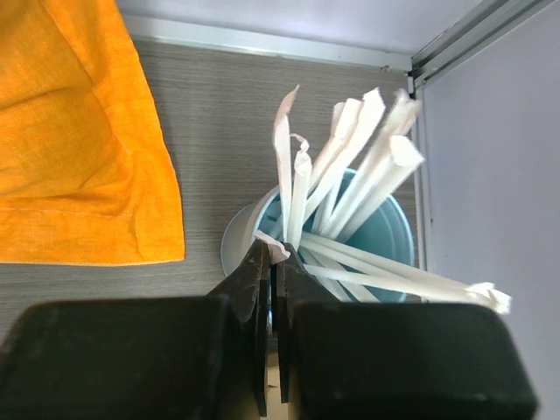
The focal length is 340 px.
1. From the camera's point of view, how much farther is the surface at column 194, row 111 than the surface at column 486, row 369? Give it in cm. Reply in plain English.
Compared with the surface at column 486, row 369, the surface at column 194, row 111 is farther from the lens by 31.4 centimeters.
2. Give the 3D distance separating the surface at column 194, row 111 and the surface at column 514, row 276. Give it in cm. Reply in plain English.
In the real scene, the surface at column 194, row 111 and the surface at column 514, row 276 are separated by 35.6 centimeters, point to point.
3. Compare the surface at column 88, row 334 with the surface at column 119, row 161: which one is closer to the camera? Reply in plain English.
Of the surface at column 88, row 334 and the surface at column 119, row 161, the shallower in depth is the surface at column 88, row 334.
4. Compute the norm of the vector from the surface at column 119, row 161 to the surface at column 88, row 334. Give it in cm. Reply in plain English.
As the crow flies, the surface at column 119, row 161 to the surface at column 88, row 334 is 30.5 centimeters.
5. What's the distance from my viewpoint to the surface at column 151, row 52? Give it in cm. Reply in plain English.
Measured from the camera, the surface at column 151, row 52 is 34.0 centimeters away.
6. Can you tell how far the surface at column 514, row 276 is from the camera? Give it in cm. Reply in plain English.
From where the picture was taken, the surface at column 514, row 276 is about 33.3 centimeters away.
7. Check: the surface at column 0, row 150 nearer than 10 centimeters to camera?
no
8. Estimate the distance that separates the surface at column 0, row 150 and the surface at column 151, row 52. Give it in cm. Reply in plain English.
Going straight from the surface at column 0, row 150 to the surface at column 151, row 52 covers 17.5 centimeters.
